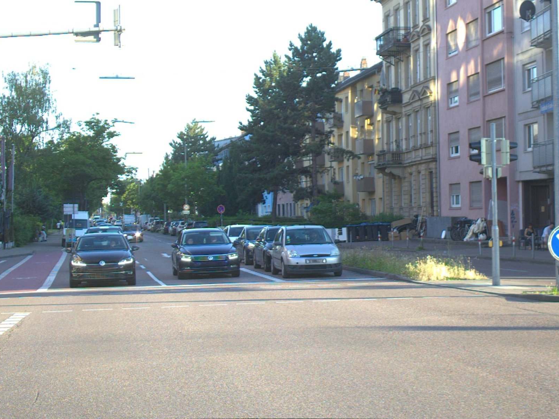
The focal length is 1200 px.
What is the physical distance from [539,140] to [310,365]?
44.1m

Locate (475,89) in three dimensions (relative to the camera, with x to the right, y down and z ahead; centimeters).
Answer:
(1068, -648, 6514)

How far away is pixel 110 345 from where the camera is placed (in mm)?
12751

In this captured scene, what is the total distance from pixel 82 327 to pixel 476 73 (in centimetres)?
5217

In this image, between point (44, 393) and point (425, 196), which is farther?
point (425, 196)

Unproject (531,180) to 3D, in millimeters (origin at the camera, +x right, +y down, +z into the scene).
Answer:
(12066, -1392, 57395)

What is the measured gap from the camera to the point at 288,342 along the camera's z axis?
12.7m

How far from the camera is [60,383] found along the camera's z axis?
1008 cm

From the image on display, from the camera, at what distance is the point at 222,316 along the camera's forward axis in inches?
650

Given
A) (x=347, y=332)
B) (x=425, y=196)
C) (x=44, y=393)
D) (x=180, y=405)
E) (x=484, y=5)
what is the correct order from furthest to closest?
(x=425, y=196)
(x=484, y=5)
(x=347, y=332)
(x=44, y=393)
(x=180, y=405)

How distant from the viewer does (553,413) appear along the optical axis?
326 inches

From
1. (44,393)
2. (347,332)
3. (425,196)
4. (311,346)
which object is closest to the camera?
(44,393)

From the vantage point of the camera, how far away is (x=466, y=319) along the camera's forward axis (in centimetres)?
1512

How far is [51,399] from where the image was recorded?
358 inches

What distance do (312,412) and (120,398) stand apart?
1.62 metres

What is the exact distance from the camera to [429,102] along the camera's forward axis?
73.1m

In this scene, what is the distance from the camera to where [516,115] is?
5787cm

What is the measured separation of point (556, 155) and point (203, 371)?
1641 inches

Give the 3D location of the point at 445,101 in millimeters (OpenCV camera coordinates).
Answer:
(9762, -6291, 70423)

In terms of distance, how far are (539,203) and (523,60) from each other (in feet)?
22.2

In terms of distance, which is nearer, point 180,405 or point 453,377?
point 180,405

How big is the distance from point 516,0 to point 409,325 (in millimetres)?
46071
